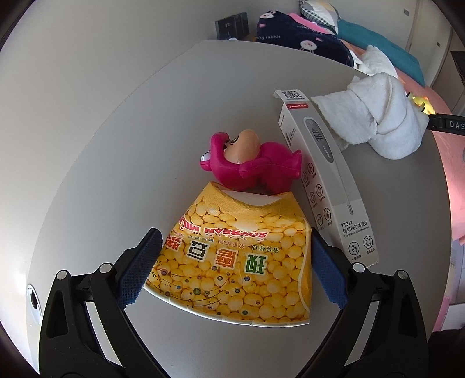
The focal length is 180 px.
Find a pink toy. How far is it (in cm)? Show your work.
Pixel: (273, 167)
Opposite edges: (210, 146), (292, 181)
Size in pixels = sqrt((292 - 210)^2 + (181 - 146)^2) = 89 px
True size ≈ 5.7 cm
Depth = focal length * true size / size in pixels = 180 * 5.7 / 89 = 11.5 cm
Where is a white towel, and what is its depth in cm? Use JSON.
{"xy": [373, 112], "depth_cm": 10.8}
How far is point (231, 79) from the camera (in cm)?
20.7
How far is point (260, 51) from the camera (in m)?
0.25
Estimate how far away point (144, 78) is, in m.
0.23
